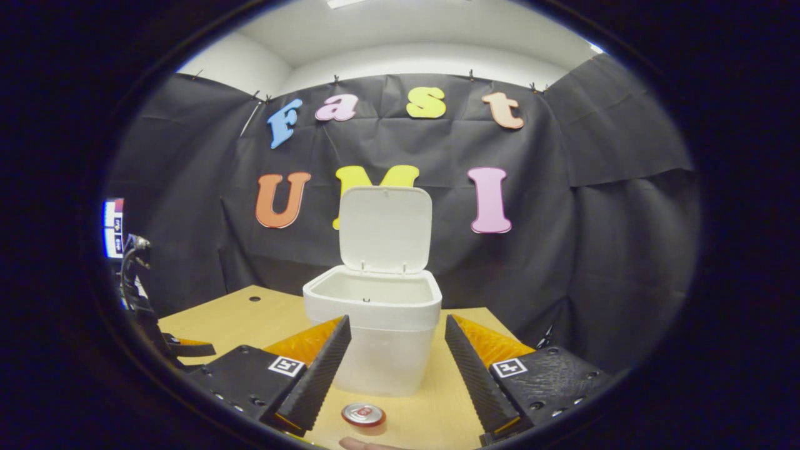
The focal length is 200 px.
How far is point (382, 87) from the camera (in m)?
0.841
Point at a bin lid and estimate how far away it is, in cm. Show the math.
Pixel: (384, 211)
Opposite edges: (339, 227), (430, 231)
Apparent size = √((430 − 339)² + (231 − 227)²) = 91 px
Actual size ≈ 19.4 cm
Distance = focal length × actual size / apparent size = 200 × 19.4 / 91 = 42.6 cm
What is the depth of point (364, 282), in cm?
41.7
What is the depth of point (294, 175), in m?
0.830
